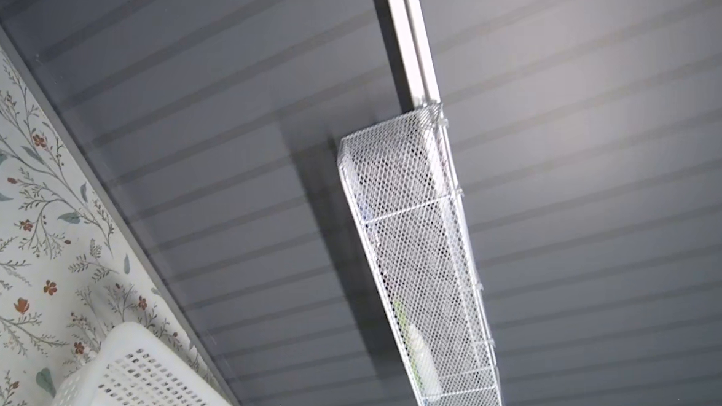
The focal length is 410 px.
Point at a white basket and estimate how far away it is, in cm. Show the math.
Position in the image: (397, 171)
Opposite edges: (375, 277), (471, 256)
Apparent span = sqrt((471 - 375)^2 + (277 - 256)^2) = 98 px
Real span ≈ 10.9 cm
Distance from the camera = focal length * real span / apparent span = 410 * 10.9 / 98 = 45.6 cm
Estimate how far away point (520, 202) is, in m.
0.534
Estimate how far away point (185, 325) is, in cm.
70.8
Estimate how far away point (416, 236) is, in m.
0.447
